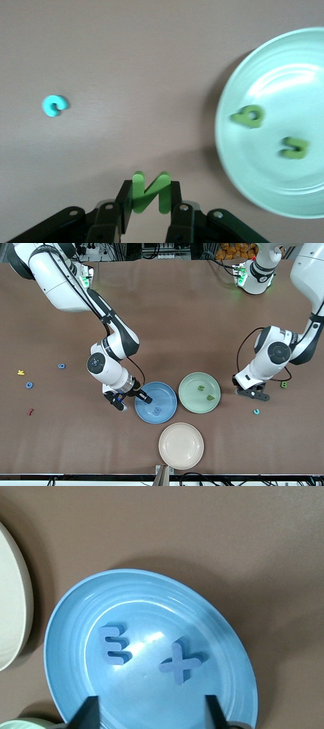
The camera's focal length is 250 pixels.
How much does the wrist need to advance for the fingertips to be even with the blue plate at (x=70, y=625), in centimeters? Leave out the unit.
7.9

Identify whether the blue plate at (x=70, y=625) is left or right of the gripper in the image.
left

